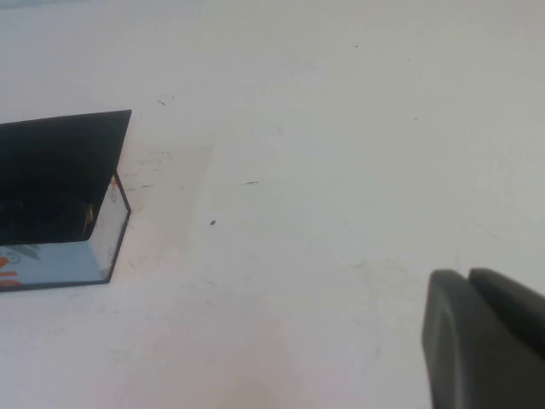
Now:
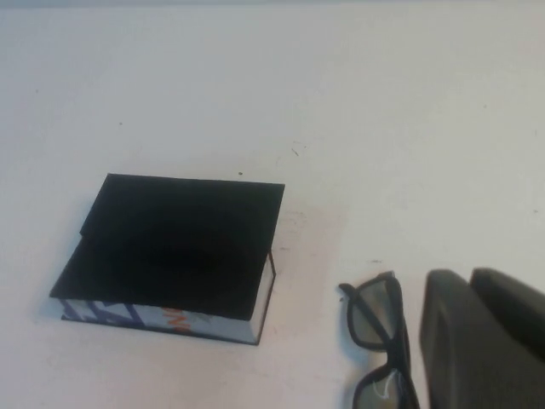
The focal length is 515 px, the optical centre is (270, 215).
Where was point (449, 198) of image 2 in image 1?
[326, 120]
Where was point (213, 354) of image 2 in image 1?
[49, 301]
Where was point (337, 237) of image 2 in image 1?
[207, 167]
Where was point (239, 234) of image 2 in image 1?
[80, 160]
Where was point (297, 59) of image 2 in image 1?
[165, 31]
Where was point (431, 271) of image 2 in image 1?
[310, 181]
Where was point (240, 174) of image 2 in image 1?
hidden
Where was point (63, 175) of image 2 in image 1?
out of view
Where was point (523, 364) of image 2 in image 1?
on the gripper
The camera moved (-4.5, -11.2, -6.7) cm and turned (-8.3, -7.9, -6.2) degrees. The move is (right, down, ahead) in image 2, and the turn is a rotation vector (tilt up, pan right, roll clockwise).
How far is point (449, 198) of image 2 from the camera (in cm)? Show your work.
In image 1: (326, 120)
Lens distortion: small
Corrected for the turn = (326, 120) rotated by (8.3, 7.9, 6.2) degrees = (418, 48)
Parallax in y = 48 − 198 = -150 px
Pixels from centre = 48 − 215 = -167 px
Depth = (focal length × move down − pixels from centre × move ahead) ÷ parallax = (515 × (-11.2) − (-167) × (-6.7)) ÷ (-150) = (-5768 − 1118.9) ÷ (-150) = -6886.9 ÷ (-150) = 45.9 cm
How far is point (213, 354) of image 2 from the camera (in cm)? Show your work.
In image 1: (49, 301)
Lens distortion: small
Corrected for the turn = (49, 301) rotated by (8.3, 7.9, 6.2) degrees = (127, 204)
Parallax in y = 204 − 354 = -150 px
Pixels from centre = 204 − 215 = -11 px
Depth = (focal length × move down − pixels from centre × move ahead) ÷ parallax = (515 × (-11.2) − (-11) × (-6.7)) ÷ (-150) = (-5768 − 73.7) ÷ (-150) = -5841.7 ÷ (-150) = 38.9 cm
